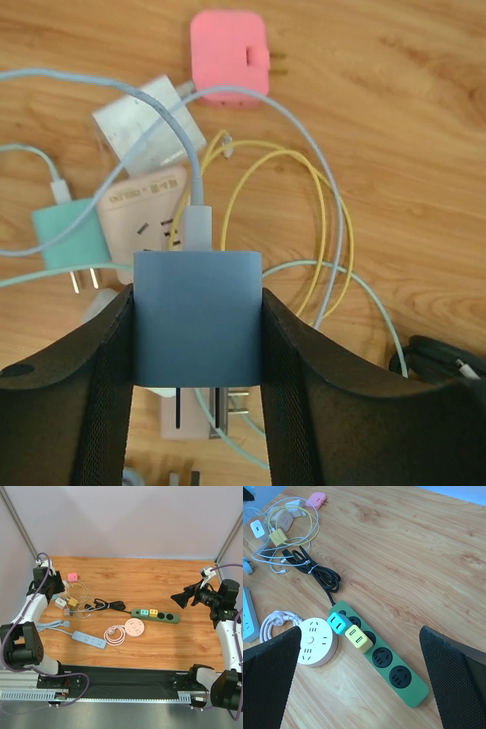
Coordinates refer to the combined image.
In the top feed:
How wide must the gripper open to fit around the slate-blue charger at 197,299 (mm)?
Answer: 38 millimeters.
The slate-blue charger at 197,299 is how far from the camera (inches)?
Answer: 4.7 inches.
